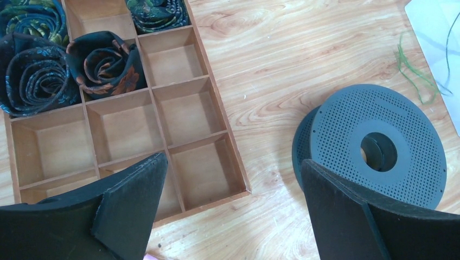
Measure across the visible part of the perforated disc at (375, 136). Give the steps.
Real size ≈ 19.6 cm
Edges: (317, 112), (446, 166)
Size in pixels = sqrt((446 - 317)^2 + (166 - 112)^2) = 140 px
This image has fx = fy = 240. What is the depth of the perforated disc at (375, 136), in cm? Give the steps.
Distance = focal length * real size / size in pixels = 240 * 19.6 / 140 = 33.6 cm
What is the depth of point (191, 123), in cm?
35.5
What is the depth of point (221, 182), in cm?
33.7
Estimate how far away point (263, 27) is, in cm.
42.1
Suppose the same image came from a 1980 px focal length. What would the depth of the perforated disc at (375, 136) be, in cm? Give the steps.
Distance = focal length * real size / size in pixels = 1980 * 19.6 / 140 = 277.2 cm
